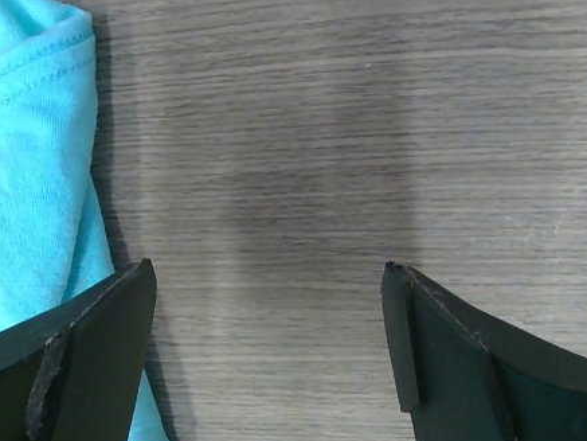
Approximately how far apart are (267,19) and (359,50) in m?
0.030

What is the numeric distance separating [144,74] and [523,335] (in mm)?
137

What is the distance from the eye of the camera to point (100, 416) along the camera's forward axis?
0.347ft

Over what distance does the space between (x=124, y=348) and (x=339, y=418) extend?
92 mm

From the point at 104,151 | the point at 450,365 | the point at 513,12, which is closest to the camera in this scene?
the point at 450,365

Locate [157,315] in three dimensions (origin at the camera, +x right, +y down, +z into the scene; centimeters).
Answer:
(-4.8, 3.4, 18.6)

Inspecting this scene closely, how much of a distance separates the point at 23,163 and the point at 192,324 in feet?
0.252

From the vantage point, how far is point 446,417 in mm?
102

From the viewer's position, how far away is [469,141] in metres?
0.161

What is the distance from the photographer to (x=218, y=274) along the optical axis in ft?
0.591

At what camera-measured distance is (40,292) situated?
0.545 ft

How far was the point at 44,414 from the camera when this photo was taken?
0.269ft

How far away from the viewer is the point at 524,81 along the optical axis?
0.156 metres

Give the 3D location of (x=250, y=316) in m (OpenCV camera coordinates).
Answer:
(-0.015, 0.033, 0.181)

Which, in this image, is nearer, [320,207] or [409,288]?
[409,288]

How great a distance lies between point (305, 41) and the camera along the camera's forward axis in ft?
0.534

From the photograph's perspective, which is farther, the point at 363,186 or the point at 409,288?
the point at 363,186

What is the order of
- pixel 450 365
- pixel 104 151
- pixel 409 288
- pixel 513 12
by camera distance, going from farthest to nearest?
pixel 104 151
pixel 513 12
pixel 409 288
pixel 450 365

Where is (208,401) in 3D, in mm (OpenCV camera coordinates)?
(-31, 65, 189)

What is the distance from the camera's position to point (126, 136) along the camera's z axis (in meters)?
0.176

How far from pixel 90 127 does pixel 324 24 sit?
8.0 centimetres

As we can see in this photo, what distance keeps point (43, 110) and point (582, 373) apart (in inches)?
5.97

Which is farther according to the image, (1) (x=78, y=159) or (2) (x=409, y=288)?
(1) (x=78, y=159)
